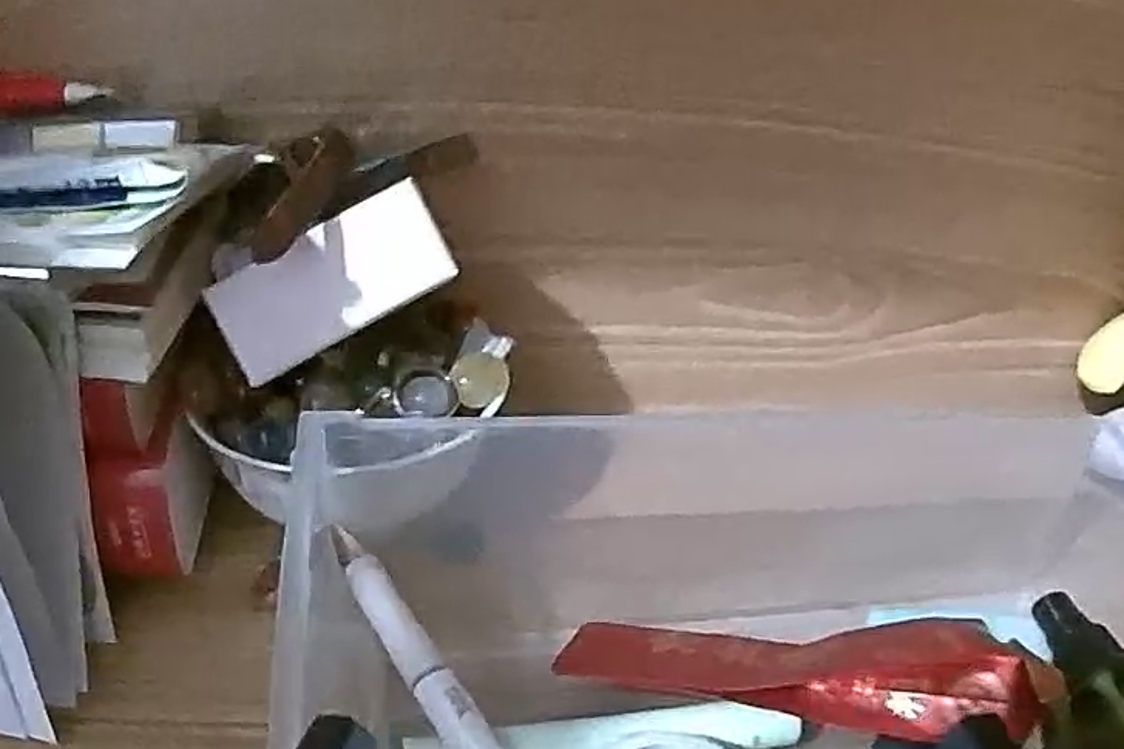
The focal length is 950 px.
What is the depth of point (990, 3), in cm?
32.6
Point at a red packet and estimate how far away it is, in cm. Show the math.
Position in the image: (913, 675)
Opposite edges: (596, 680), (1033, 680)
Size in pixels = 1033 - 596 = 437 px
True size ≈ 11.4 cm
Depth = focal length * true size / size in pixels = 950 * 11.4 / 437 = 24.8 cm
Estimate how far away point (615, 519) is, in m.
0.276
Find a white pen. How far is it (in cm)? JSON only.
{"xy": [442, 697], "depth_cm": 22.2}
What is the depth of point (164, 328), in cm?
24.0
